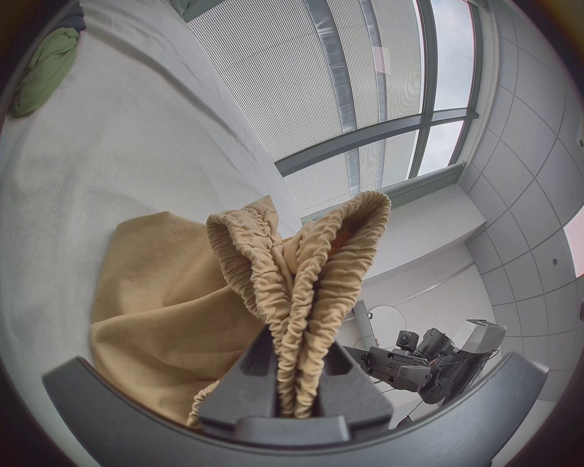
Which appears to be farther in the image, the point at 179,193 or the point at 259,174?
the point at 259,174

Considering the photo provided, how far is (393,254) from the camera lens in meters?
1.796

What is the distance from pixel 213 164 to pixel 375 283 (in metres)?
2.593

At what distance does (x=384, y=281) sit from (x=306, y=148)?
2.252m

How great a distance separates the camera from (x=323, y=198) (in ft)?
5.725

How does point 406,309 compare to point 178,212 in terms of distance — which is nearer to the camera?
point 178,212

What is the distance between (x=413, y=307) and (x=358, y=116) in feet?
8.827

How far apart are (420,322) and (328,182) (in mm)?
2540

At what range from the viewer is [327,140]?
4.176 feet

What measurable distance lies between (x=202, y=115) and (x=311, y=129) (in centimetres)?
107.6

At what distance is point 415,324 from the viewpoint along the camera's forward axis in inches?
72.55

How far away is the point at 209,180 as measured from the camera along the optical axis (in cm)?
29.9

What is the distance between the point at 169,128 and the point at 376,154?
5.550ft

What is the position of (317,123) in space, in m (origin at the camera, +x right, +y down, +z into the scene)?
(0.213, -0.902, 1.116)

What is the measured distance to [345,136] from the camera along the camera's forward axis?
4.053 ft

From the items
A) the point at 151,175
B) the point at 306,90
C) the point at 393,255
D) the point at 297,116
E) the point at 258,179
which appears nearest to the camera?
the point at 151,175

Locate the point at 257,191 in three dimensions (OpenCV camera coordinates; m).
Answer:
(-0.126, -0.158, 0.565)

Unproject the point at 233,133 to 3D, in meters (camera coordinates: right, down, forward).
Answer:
(-0.215, -0.371, 0.500)

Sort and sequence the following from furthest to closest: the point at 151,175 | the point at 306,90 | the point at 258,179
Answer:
the point at 306,90
the point at 258,179
the point at 151,175

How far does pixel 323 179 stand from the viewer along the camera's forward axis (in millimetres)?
1531

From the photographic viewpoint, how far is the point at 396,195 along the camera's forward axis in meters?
1.790

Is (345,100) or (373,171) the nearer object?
(345,100)

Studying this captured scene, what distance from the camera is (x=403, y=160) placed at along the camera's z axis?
1.477m
